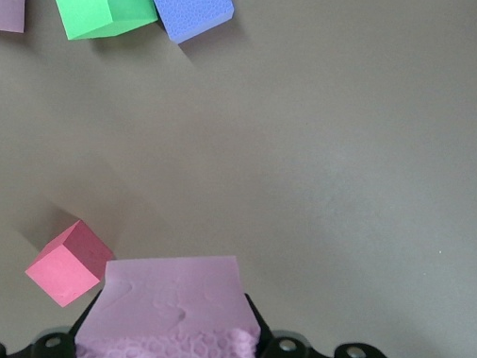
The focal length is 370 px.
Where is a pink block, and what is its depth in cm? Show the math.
Pixel: (69, 266)
Opposite edges: (45, 290), (97, 238)
Size in pixels = sqrt((97 - 45)**2 + (290 - 238)**2) = 74 px
True size ~ 7.9 cm
Distance from the camera = focal length * true size / size in pixels = 370 * 7.9 / 74 = 39.5 cm
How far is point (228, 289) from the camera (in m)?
0.147
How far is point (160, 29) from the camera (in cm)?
37.0
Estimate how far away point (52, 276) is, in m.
0.396
